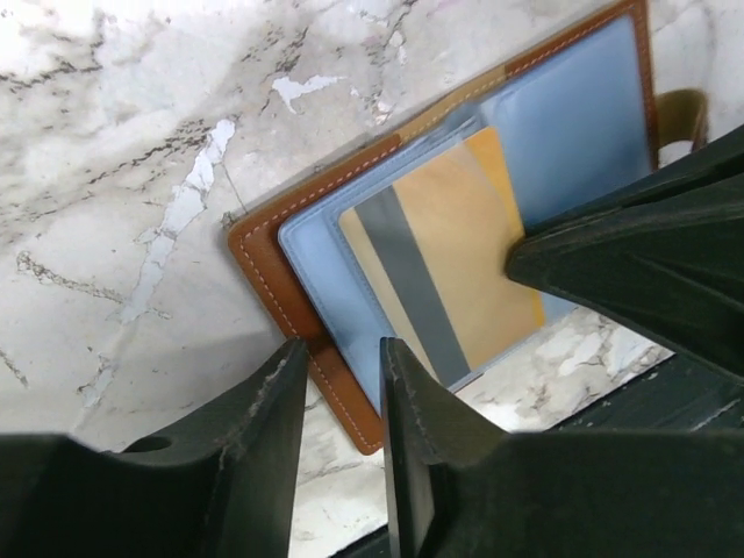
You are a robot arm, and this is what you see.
- the thin credit card at (431,233) sideways distance from gripper: Right 3 centimetres.
- approach-axis distance from the jaw tips to the thin credit card at (431,233): 3 centimetres.
